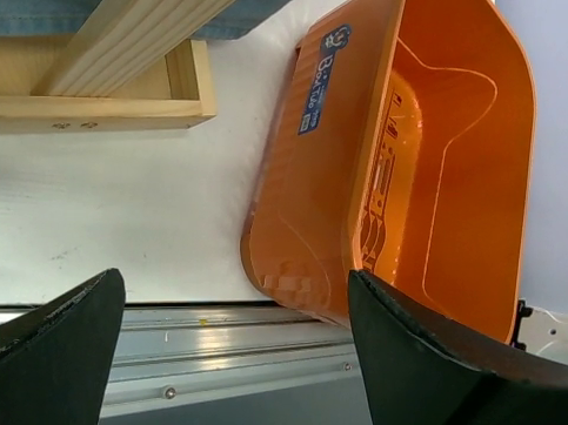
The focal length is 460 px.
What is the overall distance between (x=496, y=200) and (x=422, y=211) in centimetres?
9.4

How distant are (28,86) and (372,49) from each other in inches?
11.14

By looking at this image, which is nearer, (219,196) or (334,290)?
(334,290)

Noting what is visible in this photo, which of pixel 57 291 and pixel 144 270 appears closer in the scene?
pixel 57 291

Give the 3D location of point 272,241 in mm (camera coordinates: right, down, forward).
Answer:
(-11, 27, 425)

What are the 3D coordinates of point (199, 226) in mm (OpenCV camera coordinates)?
(-83, 13, 446)

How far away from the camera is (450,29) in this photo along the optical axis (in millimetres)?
560

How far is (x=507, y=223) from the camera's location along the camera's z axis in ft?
1.787

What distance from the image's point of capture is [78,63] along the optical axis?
26.4cm

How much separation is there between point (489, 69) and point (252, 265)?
15.45 inches

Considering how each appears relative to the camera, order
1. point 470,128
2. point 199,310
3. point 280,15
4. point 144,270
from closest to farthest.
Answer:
point 144,270 → point 199,310 → point 280,15 → point 470,128

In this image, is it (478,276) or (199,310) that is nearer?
(199,310)

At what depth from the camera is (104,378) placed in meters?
0.125

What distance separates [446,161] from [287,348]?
12.98 inches

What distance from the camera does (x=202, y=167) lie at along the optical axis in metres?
0.454

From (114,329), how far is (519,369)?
0.109 m

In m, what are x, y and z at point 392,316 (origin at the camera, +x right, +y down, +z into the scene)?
(0.024, 0.023, 0.104)

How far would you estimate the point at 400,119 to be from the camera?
0.649 metres

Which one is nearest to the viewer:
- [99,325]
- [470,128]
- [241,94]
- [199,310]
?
[99,325]

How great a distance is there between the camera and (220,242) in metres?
0.461

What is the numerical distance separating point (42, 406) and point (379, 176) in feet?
1.827

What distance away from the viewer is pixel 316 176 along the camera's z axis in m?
0.403

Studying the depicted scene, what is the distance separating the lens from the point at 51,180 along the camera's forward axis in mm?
357
